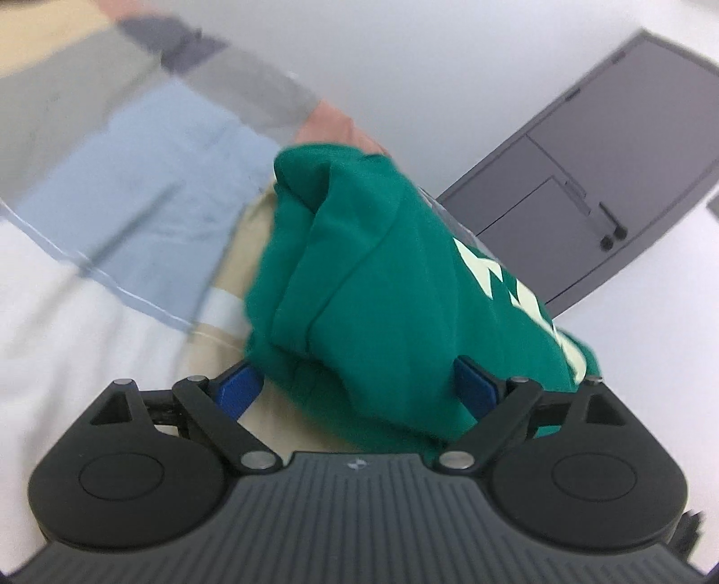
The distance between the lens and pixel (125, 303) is 150 mm.
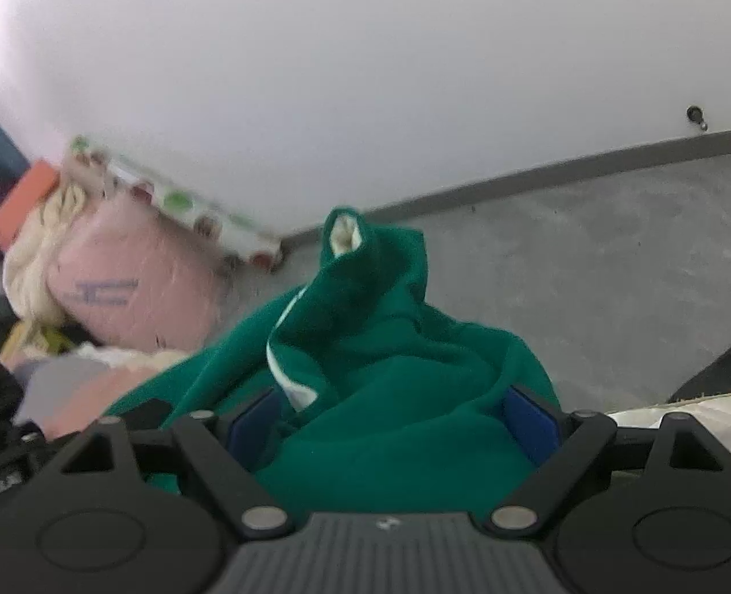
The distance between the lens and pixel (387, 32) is 765 mm.
